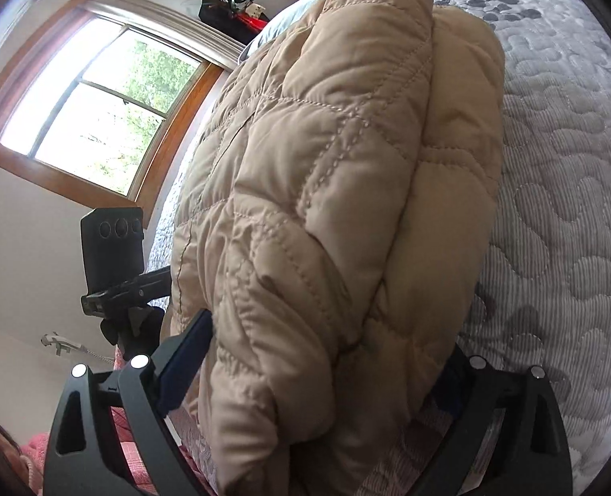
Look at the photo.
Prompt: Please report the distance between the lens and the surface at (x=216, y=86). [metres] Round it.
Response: 1.57m

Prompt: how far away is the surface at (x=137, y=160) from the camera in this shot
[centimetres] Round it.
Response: 135cm

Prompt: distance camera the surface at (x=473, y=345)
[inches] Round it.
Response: 3in

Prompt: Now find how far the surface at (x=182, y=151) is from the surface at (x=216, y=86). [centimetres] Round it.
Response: 65cm

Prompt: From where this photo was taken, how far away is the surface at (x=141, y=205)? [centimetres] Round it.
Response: 132cm

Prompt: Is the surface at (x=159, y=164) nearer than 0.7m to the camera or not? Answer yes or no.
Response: No

